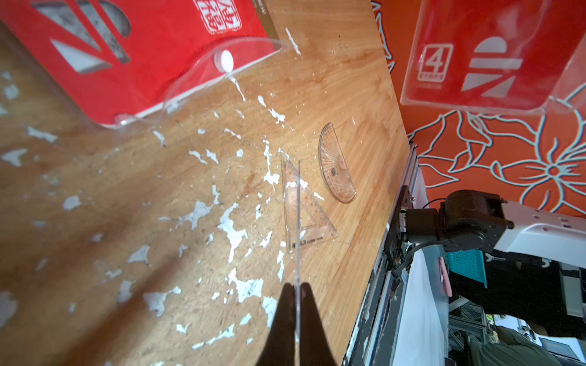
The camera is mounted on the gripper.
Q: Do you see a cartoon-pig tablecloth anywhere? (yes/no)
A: No.
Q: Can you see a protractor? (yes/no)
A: Yes.
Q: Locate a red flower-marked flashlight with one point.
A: I don't see any red flower-marked flashlight in this image.
